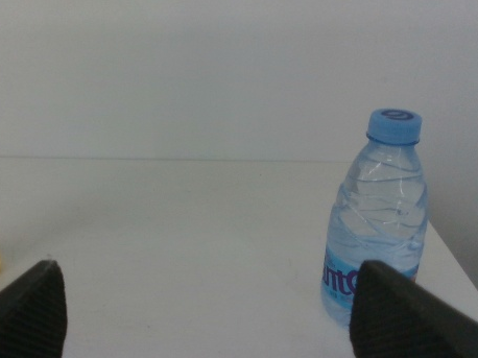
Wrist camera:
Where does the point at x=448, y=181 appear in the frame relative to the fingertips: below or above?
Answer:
Above
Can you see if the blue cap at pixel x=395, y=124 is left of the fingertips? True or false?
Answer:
False
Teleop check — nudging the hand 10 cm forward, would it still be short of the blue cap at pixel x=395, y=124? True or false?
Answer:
True
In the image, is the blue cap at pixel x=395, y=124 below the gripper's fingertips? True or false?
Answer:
False
